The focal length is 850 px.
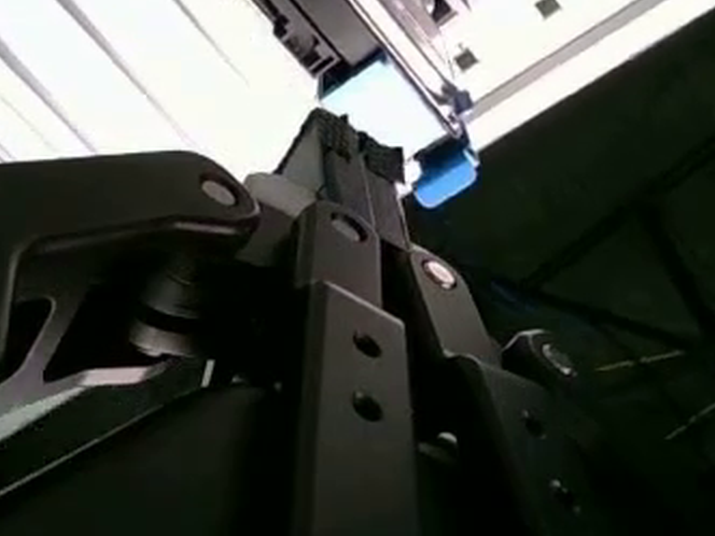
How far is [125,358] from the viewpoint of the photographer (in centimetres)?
10.7

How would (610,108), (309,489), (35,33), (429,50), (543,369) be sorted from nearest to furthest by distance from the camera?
(309,489) → (543,369) → (429,50) → (35,33) → (610,108)

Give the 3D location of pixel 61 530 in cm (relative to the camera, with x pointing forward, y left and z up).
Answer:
(6.5, 2.3, -2.0)

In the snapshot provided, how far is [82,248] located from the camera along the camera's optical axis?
0.299 feet

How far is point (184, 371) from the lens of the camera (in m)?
0.112

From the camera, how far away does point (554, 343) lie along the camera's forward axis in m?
0.126

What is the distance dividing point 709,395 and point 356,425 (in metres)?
1.639

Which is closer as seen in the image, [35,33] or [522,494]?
[522,494]

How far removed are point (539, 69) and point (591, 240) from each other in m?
1.037

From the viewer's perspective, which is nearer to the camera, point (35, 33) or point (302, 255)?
point (302, 255)

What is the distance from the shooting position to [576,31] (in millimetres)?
363

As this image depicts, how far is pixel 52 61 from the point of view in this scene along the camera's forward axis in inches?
14.34

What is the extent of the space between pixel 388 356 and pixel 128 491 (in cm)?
3.5

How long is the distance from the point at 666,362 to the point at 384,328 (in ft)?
5.029

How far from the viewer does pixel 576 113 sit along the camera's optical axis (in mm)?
1273

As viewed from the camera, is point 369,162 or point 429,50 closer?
point 369,162

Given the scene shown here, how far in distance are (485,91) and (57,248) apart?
314mm

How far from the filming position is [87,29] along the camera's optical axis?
1.170ft

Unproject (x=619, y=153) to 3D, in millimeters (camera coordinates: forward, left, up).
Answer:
(1312, -391, 173)

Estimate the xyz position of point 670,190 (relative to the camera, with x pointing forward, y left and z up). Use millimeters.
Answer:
(1328, -471, 118)

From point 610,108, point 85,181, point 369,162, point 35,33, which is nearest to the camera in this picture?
point 85,181

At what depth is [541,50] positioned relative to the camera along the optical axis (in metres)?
0.368

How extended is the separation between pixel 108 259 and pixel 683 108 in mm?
1297
